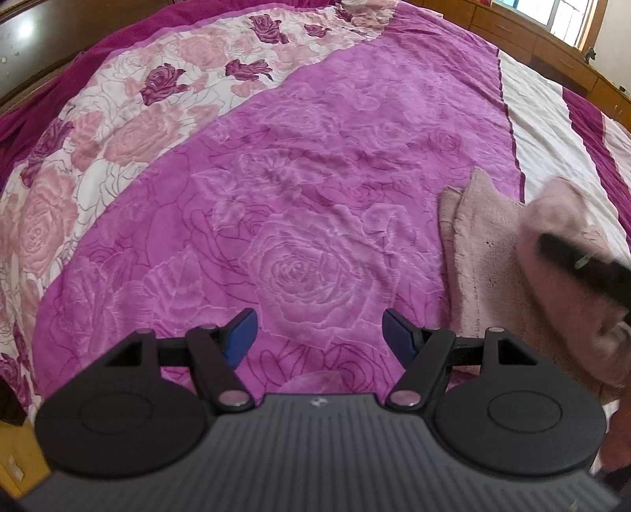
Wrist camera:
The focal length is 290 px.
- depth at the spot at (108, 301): 17.8 cm
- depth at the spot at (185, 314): 18.9 cm
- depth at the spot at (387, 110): 41.1 cm
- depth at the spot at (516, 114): 52.0 cm
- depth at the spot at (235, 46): 48.9 cm
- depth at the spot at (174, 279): 20.3 cm
